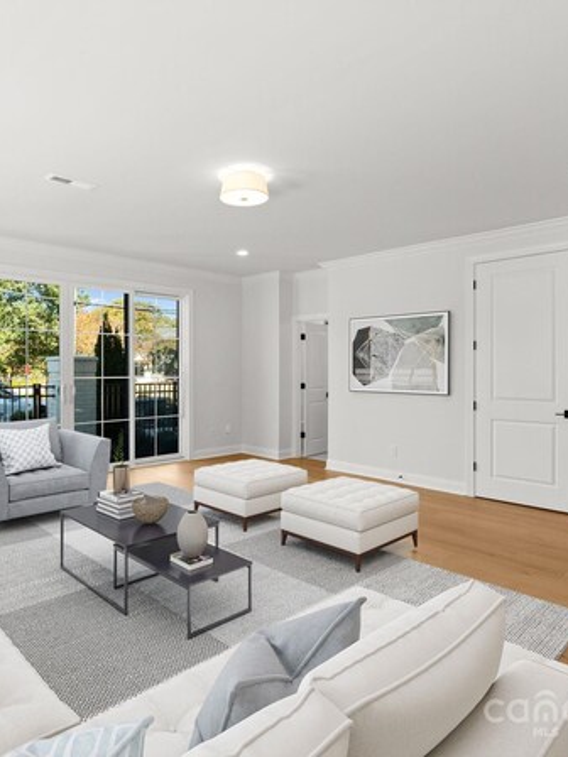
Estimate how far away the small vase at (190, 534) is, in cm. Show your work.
Endpoints: (192, 510), (192, 558)
Physical span ≈ 23.2 cm
Apparent span = 558 - 510 = 48 px
Focal length ≈ 530 px
Distance = focal length · physical span / apparent span = 530 · 23.2 / 48 = 256.2 cm
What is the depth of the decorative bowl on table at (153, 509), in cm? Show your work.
Endpoints: (132, 508), (168, 508)
Physical span ≈ 20.6 cm
Apparent span = 168 - 132 = 36 px
Distance = focal length · physical span / apparent span = 530 · 20.6 / 36 = 303.3 cm
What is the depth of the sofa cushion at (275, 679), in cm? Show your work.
Endpoints: (189, 747), (365, 599)
Physical span ≈ 45.6 cm
Apparent span = √((365 - 189)² + (747 - 599)²) = 230 px
Distance = focal length · physical span / apparent span = 530 · 45.6 / 230 = 105.1 cm
